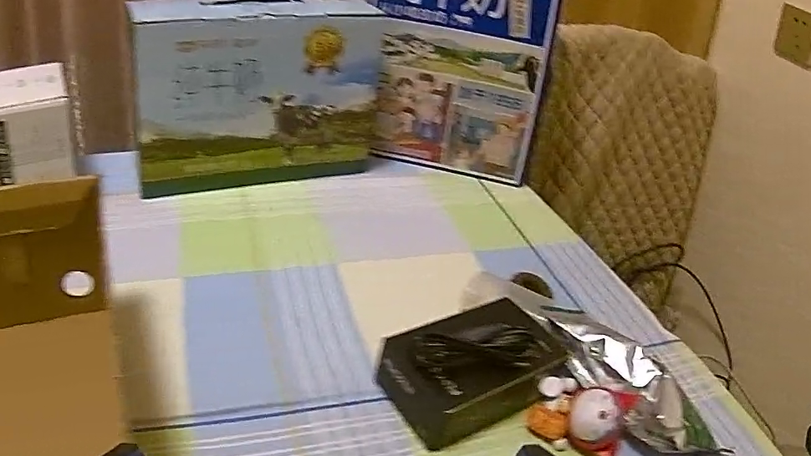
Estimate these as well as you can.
In the real world, how wide is the black box located at (x=461, y=402)? No need to be exact.
9 centimetres
What's the spatial distance between the white box located at (x=2, y=127) and the cardboard box located at (x=252, y=85)? No need to be exact.
27 centimetres
Tell me how far into the scene the cardboard box located at (x=252, y=85) sits, measured from the camera. No need to be exact.
64 centimetres
